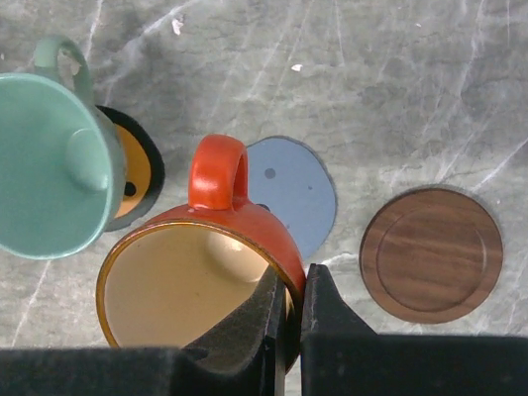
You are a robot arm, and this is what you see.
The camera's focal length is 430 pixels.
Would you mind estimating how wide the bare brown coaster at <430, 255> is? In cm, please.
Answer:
Side to side, the width of the bare brown coaster at <430, 255> is about 9 centimeters.
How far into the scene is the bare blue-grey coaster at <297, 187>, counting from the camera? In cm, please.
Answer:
The estimated depth of the bare blue-grey coaster at <297, 187> from the camera is 27 centimeters.
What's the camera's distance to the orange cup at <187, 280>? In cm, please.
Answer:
The orange cup at <187, 280> has a depth from the camera of 15 centimeters.
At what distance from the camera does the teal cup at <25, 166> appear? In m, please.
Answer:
The estimated depth of the teal cup at <25, 166> from the camera is 0.25 meters.
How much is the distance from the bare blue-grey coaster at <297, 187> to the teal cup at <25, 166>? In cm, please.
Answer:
As the crow flies, the bare blue-grey coaster at <297, 187> to the teal cup at <25, 166> is 16 centimeters.
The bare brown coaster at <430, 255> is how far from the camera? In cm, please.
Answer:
The z-distance from the camera to the bare brown coaster at <430, 255> is 27 centimeters.
